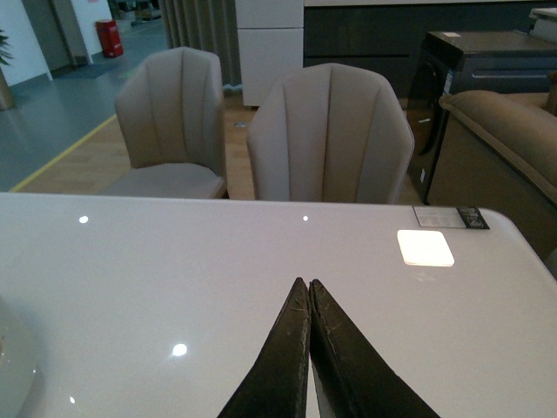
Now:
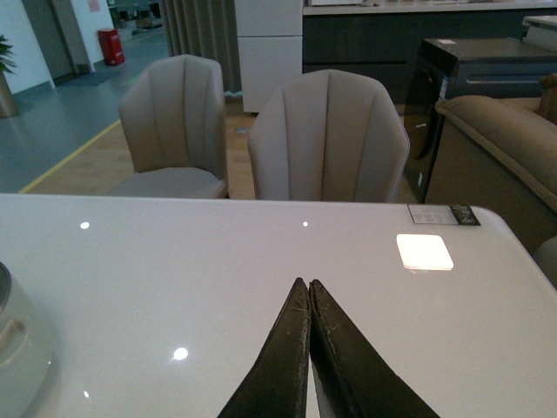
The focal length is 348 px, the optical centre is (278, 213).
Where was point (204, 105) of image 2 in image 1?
[202, 100]
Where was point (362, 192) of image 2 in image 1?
[364, 191]
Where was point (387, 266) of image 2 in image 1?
[392, 271]
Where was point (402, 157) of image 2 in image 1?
[406, 154]
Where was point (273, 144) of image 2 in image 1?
[273, 141]
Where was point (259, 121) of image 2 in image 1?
[259, 116]
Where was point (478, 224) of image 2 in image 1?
[487, 227]
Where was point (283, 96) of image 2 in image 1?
[283, 90]
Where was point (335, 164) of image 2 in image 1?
[337, 161]
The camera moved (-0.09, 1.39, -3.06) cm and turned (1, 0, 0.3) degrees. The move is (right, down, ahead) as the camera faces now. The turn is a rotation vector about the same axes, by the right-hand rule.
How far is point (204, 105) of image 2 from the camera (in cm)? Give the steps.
Same point in image 1: (202, 100)
Lens distortion: small
With the camera's turn undone = (202, 100) rotated by (-1, 0, -0.3) degrees = (202, 107)
Parallax in x = 202 − 204 = -2 px, too small to triangulate
Depth ≈ 129.5 cm
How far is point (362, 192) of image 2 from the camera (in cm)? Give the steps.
Same point in image 1: (364, 191)
Lens distortion: small
With the camera's turn undone = (364, 191) rotated by (-1, 0, -0.3) degrees = (364, 197)
Parallax in y = 197 − 192 = 5 px, too small to triangulate
Depth ≈ 109.0 cm
